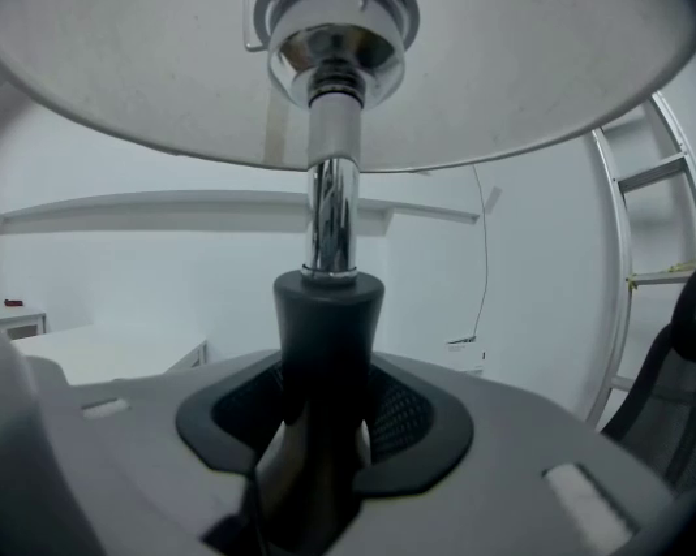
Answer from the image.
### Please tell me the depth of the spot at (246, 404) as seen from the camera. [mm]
Approx. 66 millimetres

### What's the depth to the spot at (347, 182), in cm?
Approx. 6.6 centimetres

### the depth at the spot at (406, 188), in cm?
Approx. 95.9 centimetres

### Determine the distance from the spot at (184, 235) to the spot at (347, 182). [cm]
Approx. 108.1 centimetres

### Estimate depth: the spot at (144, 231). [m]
Approx. 0.698 metres

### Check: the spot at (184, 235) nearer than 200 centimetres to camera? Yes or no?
Yes

